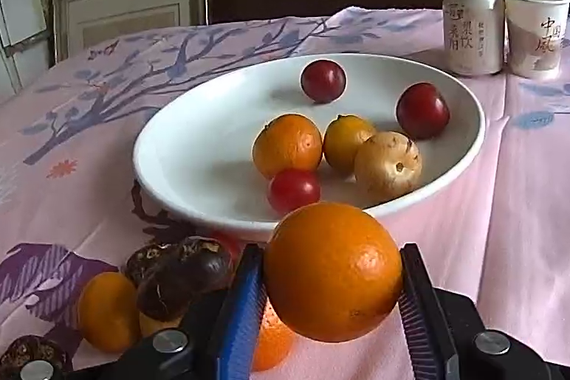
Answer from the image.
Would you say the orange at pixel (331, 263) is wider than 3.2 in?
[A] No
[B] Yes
A
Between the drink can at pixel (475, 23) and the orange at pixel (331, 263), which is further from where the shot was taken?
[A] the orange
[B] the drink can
B
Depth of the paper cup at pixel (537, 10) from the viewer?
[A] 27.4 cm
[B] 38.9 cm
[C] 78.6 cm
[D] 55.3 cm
B
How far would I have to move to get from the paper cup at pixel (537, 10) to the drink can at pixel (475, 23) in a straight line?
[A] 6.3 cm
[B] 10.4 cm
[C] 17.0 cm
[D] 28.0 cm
A
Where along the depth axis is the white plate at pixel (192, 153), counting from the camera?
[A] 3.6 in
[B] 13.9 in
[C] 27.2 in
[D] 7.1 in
B
